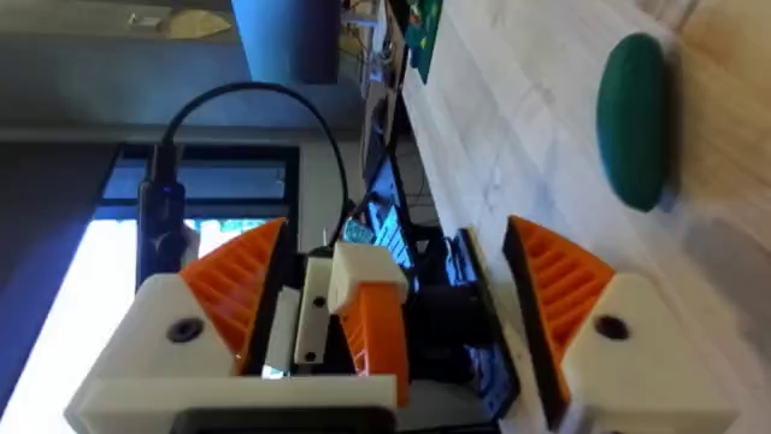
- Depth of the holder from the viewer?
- 0.222 metres
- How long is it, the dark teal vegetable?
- 0.090 metres
